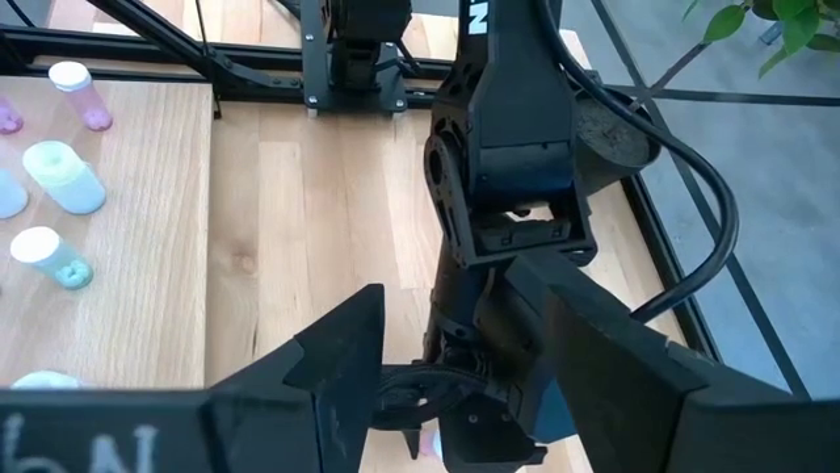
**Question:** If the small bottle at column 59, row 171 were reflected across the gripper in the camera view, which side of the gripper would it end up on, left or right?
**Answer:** right

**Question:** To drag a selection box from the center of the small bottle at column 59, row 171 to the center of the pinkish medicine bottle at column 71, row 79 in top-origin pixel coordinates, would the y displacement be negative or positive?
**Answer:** negative

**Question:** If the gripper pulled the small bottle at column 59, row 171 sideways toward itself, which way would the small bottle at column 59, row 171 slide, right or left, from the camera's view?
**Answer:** right

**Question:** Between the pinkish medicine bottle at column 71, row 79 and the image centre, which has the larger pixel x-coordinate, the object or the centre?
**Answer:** the centre

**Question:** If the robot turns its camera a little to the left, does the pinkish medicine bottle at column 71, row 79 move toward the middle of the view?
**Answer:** yes

